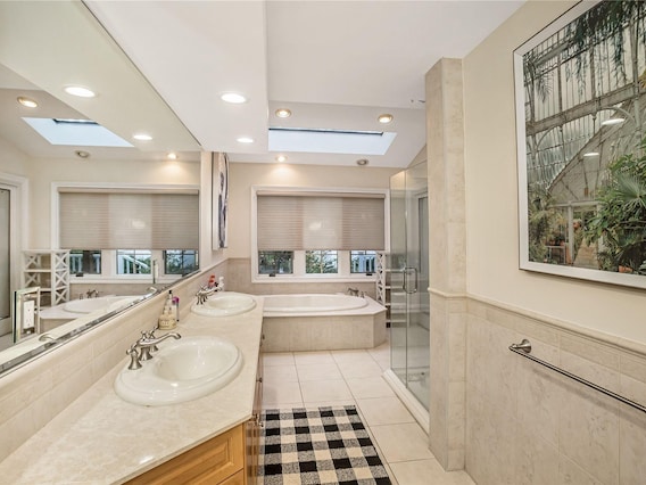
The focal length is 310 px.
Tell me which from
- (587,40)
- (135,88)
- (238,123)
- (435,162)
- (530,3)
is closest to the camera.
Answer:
(587,40)

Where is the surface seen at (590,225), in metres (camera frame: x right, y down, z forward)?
(0.97, -0.06, 1.13)

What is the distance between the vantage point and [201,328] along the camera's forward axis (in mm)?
2080

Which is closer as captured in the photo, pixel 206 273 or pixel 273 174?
pixel 206 273

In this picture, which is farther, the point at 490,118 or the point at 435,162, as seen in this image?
the point at 435,162

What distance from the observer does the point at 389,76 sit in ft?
6.84

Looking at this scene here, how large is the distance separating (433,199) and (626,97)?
3.46 feet

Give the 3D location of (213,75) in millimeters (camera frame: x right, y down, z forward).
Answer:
(-577, -877, 1657)

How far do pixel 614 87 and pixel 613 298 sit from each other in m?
0.71

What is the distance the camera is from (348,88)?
2.23 m

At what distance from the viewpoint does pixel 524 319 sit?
146 centimetres

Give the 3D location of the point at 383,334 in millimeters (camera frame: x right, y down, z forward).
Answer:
(812, 1220, 4178)

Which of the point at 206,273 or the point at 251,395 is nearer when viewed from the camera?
the point at 251,395

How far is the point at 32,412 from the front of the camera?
0.94 metres

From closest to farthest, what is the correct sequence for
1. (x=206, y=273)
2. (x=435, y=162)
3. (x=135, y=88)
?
(x=135, y=88)
(x=435, y=162)
(x=206, y=273)

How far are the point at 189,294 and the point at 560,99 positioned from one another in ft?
8.95

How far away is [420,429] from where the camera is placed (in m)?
2.33

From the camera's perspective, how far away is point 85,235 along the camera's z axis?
4.33ft

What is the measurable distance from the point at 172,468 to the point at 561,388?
147 cm

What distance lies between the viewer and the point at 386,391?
2919 millimetres

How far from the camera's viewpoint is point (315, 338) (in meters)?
3.93

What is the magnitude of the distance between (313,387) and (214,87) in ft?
8.58

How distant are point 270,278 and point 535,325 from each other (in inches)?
146
